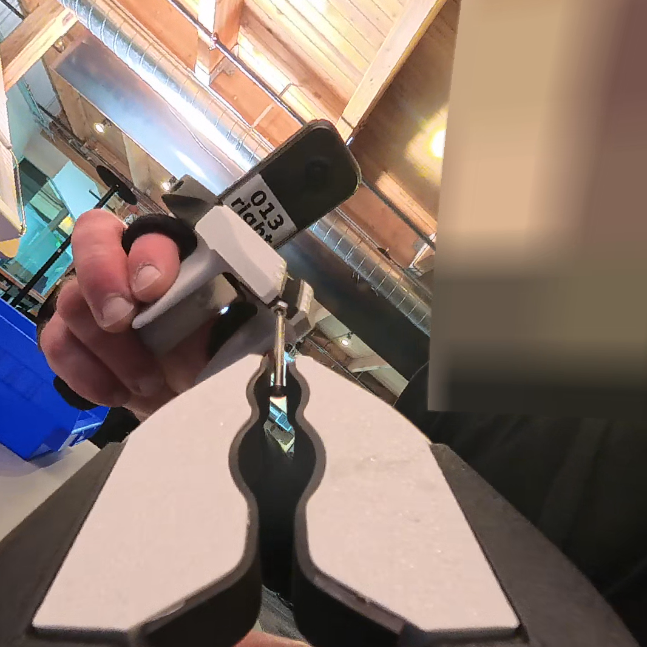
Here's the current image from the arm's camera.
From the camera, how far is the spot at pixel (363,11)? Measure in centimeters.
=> 350.8 cm
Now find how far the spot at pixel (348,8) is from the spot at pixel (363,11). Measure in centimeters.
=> 12.1 cm
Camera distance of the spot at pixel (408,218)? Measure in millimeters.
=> 4126 mm
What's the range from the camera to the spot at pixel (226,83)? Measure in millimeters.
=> 4575 mm
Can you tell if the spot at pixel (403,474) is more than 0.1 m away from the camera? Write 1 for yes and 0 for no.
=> 0
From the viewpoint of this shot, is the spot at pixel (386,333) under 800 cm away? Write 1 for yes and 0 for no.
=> 1
